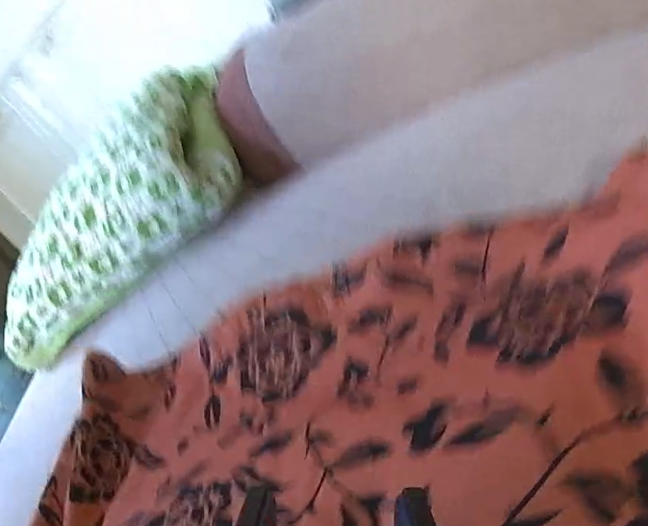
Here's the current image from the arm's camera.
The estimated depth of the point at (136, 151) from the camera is 684 mm.
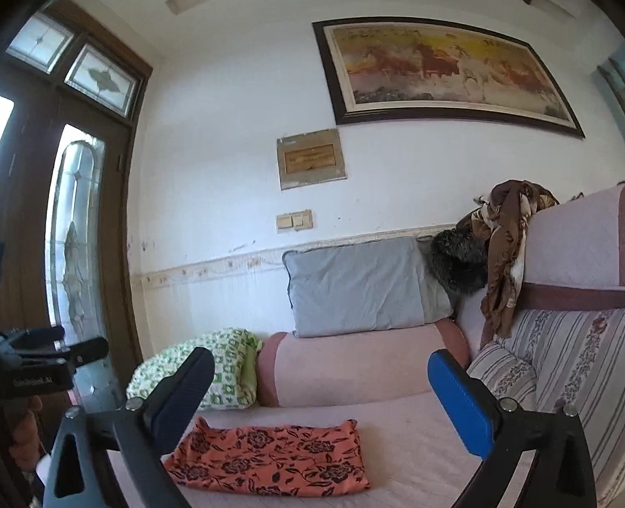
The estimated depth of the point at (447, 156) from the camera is 1150 mm.
